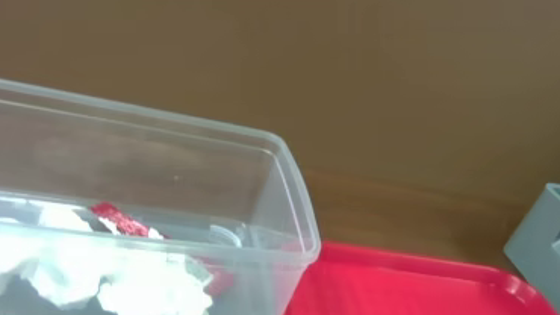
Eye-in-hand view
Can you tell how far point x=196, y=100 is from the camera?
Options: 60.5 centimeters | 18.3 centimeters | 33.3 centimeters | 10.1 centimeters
60.5 centimeters
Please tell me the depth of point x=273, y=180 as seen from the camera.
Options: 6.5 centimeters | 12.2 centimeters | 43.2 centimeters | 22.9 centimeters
43.2 centimeters
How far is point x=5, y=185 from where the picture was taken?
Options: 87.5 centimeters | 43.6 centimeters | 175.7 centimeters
43.6 centimeters
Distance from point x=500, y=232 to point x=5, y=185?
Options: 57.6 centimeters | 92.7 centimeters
57.6 centimeters
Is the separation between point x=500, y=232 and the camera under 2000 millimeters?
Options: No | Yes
Yes
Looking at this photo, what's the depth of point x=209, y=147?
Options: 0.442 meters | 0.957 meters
0.442 meters
